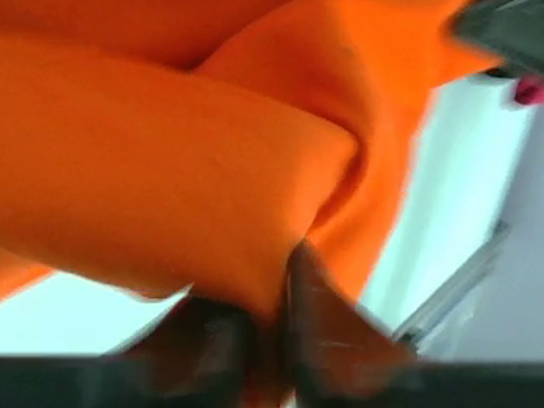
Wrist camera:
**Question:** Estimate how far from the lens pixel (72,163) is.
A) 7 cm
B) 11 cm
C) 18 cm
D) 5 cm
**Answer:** B) 11 cm

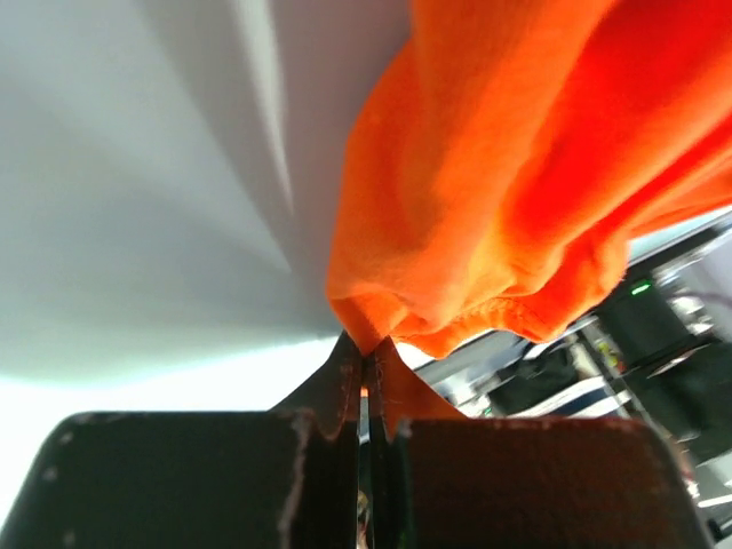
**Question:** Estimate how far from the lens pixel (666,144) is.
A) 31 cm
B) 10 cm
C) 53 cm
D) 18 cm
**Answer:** B) 10 cm

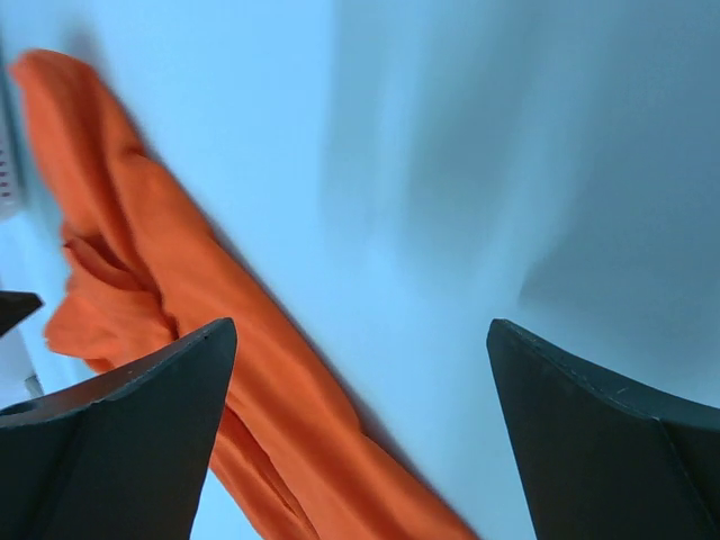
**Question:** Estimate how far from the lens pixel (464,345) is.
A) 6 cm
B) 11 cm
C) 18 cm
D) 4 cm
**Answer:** C) 18 cm

